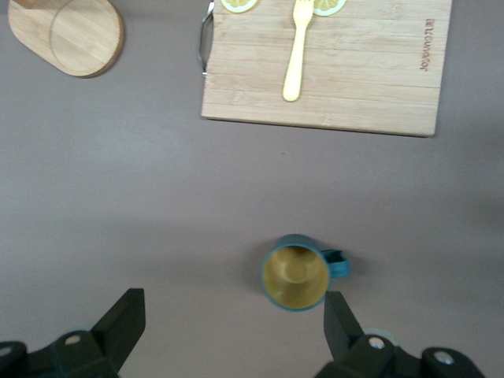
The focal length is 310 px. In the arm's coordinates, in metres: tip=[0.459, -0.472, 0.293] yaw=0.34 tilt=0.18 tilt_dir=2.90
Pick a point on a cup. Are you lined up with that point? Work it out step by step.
Cup: at (298, 271)
Where the gripper would land: (277, 234)
Error right in the image ≈ 0.030 m
Error up in the image ≈ -0.052 m
Image right, in the arm's axes = (cos(yaw), sin(yaw)) = (cos(0.34), sin(0.34)) = (0.943, 0.333)
Image up, in the arm's axes = (-sin(yaw), cos(yaw)) = (-0.333, 0.943)
Move = error right × image right + error up × image up = 0.030 × (0.943, 0.333) + (-0.052) × (-0.333, 0.943) = (0.046, -0.039) m
Target = tip + move = (0.459, -0.472) + (0.046, -0.039) = (0.505, -0.511) m
Length of the move = √(0.046² + (-0.039)²) = 0.060 m
Lined up (within 0.02 m)? 0.060 ≥ 0.02, so no
